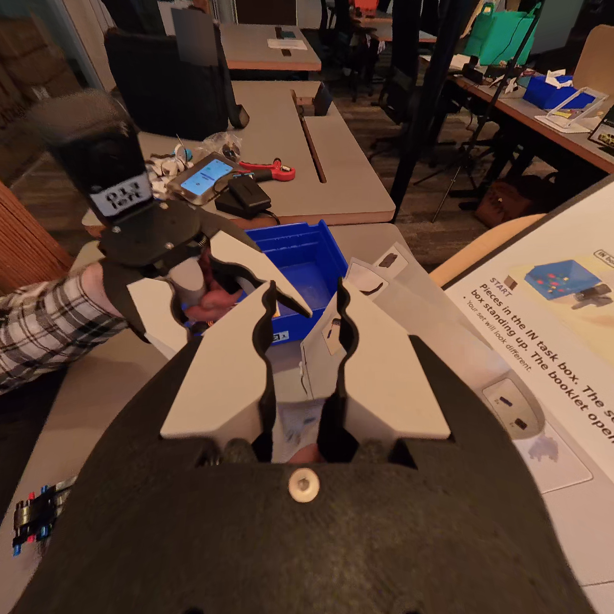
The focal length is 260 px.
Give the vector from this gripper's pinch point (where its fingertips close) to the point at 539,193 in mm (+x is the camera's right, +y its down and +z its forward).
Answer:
(1501, -718, 1513)

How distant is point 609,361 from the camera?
5.33 inches

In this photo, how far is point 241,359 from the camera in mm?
82

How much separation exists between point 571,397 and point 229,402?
0.18 metres

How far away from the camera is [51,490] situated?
278 mm

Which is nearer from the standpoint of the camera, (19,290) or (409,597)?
(409,597)

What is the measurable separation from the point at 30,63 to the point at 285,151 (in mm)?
3320

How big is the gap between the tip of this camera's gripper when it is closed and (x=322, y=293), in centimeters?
37.5

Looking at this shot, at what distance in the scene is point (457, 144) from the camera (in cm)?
265.8

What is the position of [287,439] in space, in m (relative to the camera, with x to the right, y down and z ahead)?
(-0.024, 0.169, 0.329)

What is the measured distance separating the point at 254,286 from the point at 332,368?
10.0cm

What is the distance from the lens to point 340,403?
76 millimetres

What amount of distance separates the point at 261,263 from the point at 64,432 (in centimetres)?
39.8

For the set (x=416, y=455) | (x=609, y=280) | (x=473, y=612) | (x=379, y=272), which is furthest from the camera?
(x=379, y=272)

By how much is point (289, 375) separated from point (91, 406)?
0.29 m

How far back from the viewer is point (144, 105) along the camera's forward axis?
831 millimetres

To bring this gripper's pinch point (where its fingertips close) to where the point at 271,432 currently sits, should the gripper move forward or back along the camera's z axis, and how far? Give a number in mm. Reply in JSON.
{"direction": "forward", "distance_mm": 204}

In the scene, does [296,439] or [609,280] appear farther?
[296,439]

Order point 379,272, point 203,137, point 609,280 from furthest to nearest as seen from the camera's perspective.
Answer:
1. point 203,137
2. point 379,272
3. point 609,280

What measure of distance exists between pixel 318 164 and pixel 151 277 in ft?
2.49

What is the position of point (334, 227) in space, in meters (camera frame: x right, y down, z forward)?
(0.070, -0.202, 0.656)

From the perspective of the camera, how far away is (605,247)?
14.9cm

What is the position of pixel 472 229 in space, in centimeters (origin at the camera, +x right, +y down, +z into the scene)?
(119.7, -56.0, 186.7)

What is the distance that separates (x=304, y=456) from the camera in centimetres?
28.5

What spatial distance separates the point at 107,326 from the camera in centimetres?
29.4

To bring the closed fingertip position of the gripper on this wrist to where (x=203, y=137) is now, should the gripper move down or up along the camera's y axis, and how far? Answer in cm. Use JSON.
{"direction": "up", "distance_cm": 54.8}

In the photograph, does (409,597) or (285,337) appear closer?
(409,597)
